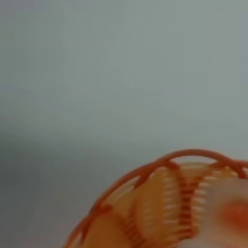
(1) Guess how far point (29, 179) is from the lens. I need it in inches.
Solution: 13.3 in.
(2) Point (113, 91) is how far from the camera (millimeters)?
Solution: 368 mm.
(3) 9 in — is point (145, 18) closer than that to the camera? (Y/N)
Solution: N.
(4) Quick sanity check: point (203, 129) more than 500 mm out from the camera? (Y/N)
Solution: N.
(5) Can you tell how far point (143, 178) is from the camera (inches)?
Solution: 13.0 in.
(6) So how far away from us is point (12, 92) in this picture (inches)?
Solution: 14.0 in.
